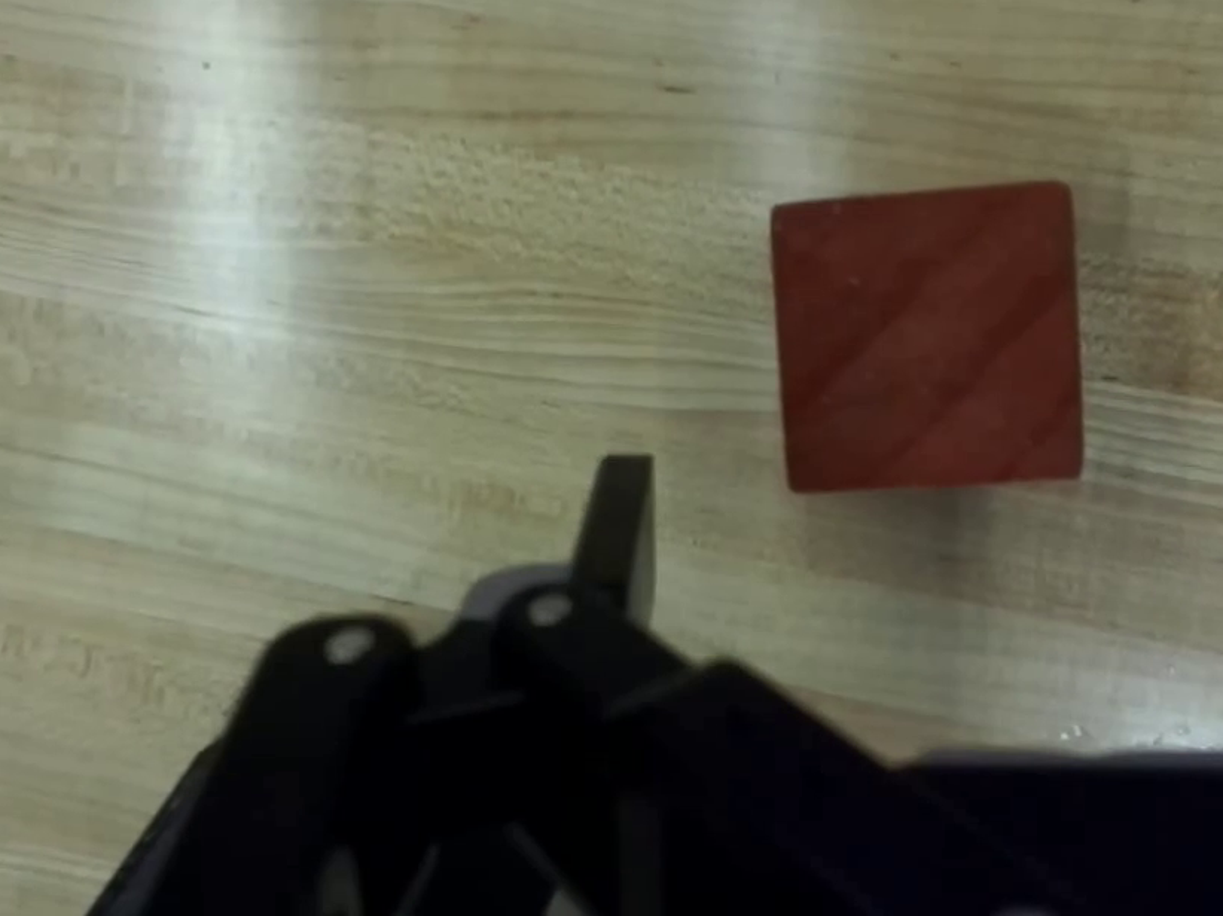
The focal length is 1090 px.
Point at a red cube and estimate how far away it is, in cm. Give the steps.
Pixel: (926, 278)
Opposite edges: (779, 348), (1077, 329)
Apparent size = sqrt((1077 - 779)^2 + (348 - 329)^2) = 299 px
Actual size ≈ 4.7 cm
Distance = focal length * actual size / apparent size = 1090 * 4.7 / 299 = 17.1 cm
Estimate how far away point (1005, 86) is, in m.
0.224
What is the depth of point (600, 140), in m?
0.233
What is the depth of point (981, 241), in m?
0.171
